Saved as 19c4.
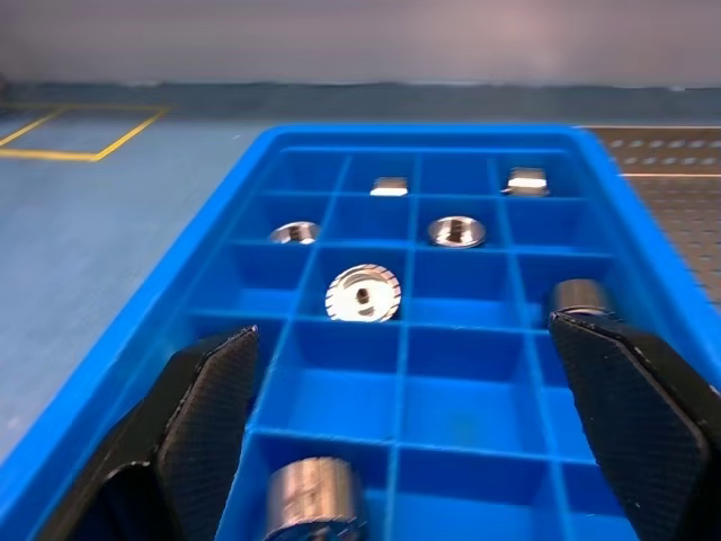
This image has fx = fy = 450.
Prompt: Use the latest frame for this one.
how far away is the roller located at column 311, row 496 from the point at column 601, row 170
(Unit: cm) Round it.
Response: 24

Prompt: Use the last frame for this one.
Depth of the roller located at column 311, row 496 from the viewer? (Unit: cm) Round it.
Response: 15

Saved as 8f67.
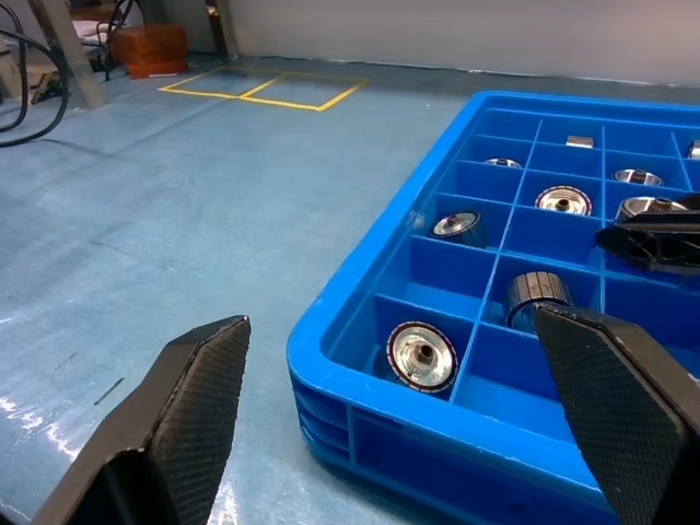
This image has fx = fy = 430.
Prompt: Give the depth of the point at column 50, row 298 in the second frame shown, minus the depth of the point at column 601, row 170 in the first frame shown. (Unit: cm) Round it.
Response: 6

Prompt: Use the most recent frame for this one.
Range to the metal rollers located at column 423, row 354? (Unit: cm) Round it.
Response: 21

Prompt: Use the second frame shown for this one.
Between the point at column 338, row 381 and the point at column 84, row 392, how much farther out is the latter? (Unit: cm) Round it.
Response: 9

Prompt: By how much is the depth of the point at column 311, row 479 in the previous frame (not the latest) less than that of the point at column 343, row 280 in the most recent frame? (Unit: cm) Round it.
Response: 5

